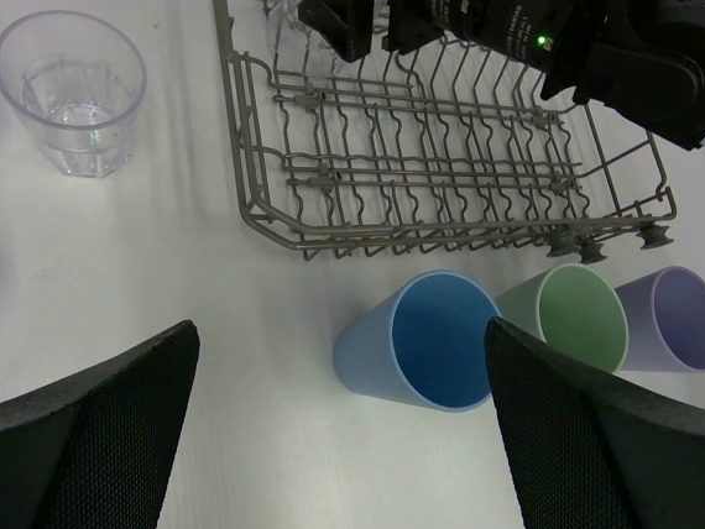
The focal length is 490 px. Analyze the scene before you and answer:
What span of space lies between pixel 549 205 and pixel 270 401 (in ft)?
1.215

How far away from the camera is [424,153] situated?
48.9 cm

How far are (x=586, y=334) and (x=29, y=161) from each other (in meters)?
0.442

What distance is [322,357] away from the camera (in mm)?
394

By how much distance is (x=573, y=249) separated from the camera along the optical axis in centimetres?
42.7

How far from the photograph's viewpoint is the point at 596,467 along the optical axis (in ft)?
0.273

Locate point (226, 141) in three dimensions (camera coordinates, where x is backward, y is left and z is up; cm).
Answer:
(-41.2, 10.7, 10.5)

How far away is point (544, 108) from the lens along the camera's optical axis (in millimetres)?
587

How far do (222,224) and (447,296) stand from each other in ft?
0.616

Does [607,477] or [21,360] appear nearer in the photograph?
[607,477]

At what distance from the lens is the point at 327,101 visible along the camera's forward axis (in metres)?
0.455

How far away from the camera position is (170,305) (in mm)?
358

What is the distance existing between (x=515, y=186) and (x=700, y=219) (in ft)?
1.051

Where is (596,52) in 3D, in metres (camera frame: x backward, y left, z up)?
(-0.245, -0.123, 0.107)

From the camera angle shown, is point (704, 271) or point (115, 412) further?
point (704, 271)

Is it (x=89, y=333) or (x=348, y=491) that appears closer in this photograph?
(x=89, y=333)

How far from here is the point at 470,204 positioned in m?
0.497

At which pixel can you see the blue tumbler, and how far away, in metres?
[434,341], 0.368 metres
